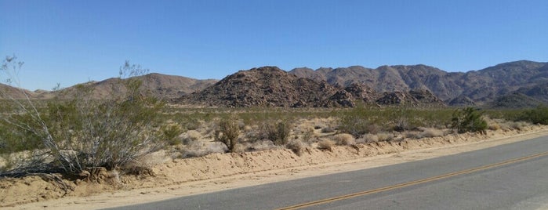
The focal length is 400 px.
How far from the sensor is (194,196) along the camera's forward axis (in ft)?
35.1

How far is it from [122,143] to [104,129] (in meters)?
0.73

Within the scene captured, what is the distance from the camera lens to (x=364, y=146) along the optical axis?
21500 millimetres

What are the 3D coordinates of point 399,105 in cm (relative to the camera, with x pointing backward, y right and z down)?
(-3759, 1167, 4)

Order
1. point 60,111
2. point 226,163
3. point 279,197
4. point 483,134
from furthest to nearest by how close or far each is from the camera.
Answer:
point 483,134 > point 226,163 > point 60,111 > point 279,197

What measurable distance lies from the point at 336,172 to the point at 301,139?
11.2 metres

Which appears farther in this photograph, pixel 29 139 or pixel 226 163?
pixel 226 163

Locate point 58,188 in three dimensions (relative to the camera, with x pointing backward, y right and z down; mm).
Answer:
(-11164, -5954, 2306)

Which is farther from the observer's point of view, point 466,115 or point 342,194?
point 466,115

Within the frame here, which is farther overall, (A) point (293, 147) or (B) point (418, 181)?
(A) point (293, 147)

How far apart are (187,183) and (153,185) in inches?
42.8

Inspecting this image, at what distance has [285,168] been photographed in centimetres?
1652

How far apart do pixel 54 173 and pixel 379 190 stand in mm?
9220

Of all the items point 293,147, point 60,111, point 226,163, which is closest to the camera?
point 60,111

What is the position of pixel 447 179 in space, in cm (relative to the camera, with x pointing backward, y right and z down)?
(-1217, 522, 225)

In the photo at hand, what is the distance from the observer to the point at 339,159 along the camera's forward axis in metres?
19.0

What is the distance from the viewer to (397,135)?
28.5 m

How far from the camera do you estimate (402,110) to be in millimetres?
35031

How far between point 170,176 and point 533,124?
135 ft

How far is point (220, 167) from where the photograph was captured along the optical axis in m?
15.3

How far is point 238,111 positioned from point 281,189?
52777 millimetres

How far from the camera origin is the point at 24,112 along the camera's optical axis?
11.6m

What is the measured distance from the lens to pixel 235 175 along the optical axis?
47.9 feet
